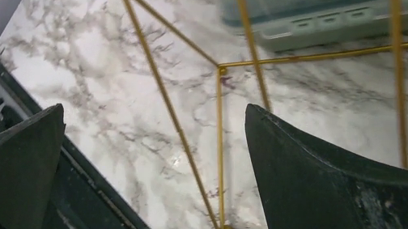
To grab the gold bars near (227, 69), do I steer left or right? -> right
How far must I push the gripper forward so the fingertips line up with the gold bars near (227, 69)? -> 7.2 inches
